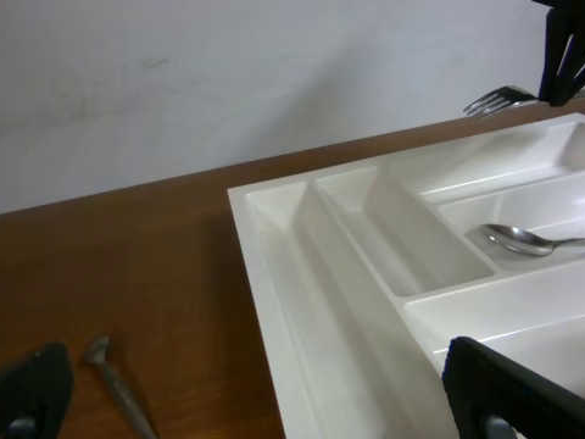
the utensil seen at (122, 395) target offset from the gripper tips	100 mm left; 168 mm down; 130 mm forward
fingertips → the metal spoon seen at (521, 242)	356 mm
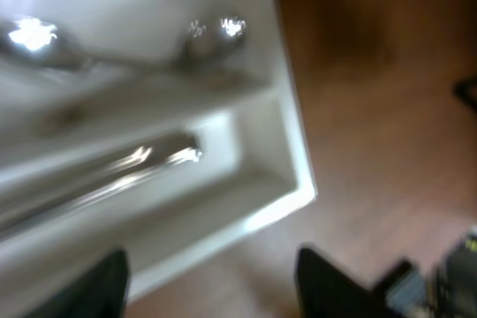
the spoon target offset from the gripper tips	128 mm left; 61 mm up; 139 mm forward
fingertips → the shiny metal handle seen at (81, 185)	174 mm
